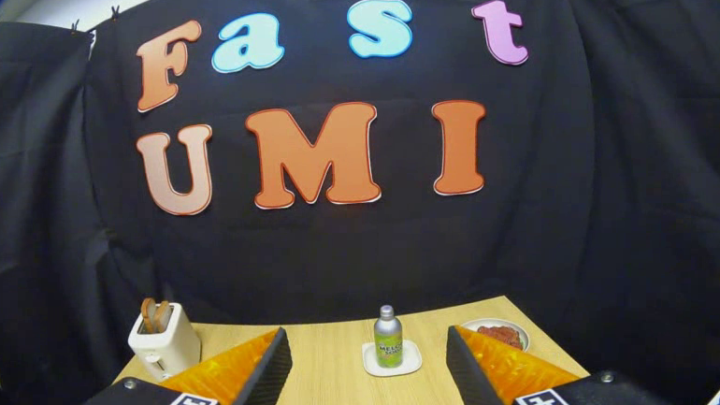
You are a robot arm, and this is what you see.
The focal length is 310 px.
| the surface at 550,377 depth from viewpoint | 0.077 m. |
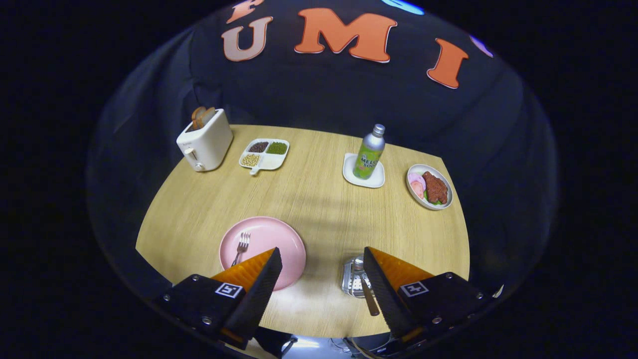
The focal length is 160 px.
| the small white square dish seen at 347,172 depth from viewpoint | 0.497 m. |
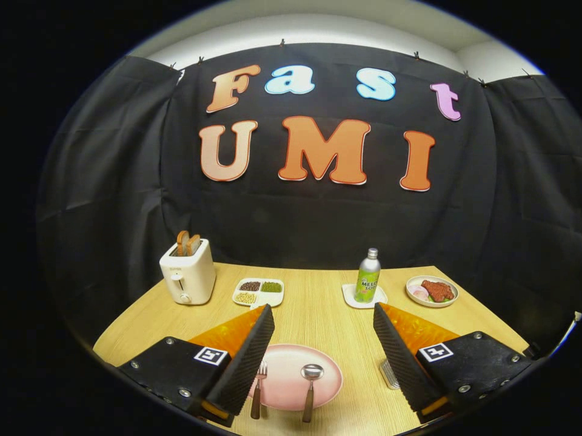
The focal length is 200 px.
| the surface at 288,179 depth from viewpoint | 0.788 m. |
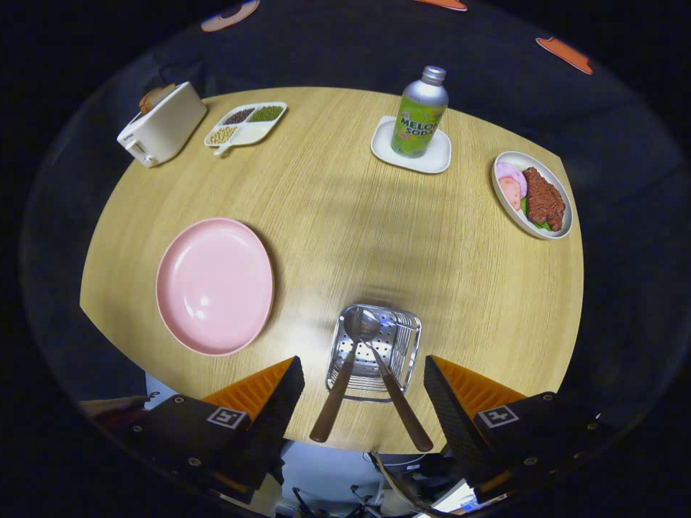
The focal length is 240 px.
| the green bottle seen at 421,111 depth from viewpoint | 0.229 m. |
